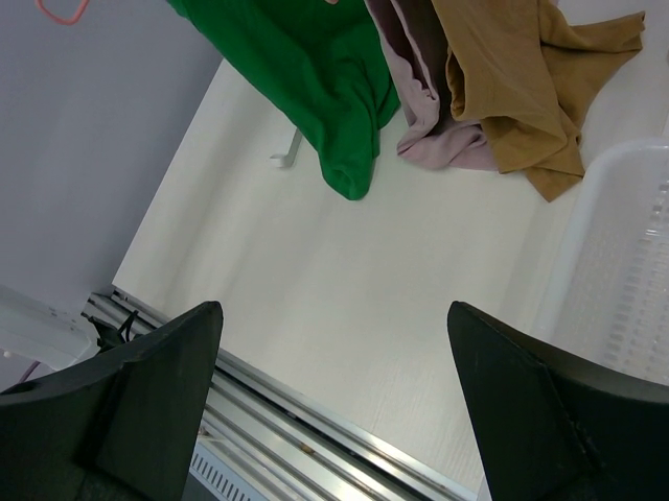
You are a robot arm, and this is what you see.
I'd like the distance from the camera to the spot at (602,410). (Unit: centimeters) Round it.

about 6 cm

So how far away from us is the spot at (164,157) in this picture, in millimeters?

about 896 mm

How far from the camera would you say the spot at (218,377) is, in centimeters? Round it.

about 60 cm

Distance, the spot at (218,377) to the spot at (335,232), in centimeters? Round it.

about 27 cm

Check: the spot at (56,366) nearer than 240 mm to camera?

no

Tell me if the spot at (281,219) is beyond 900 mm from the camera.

no

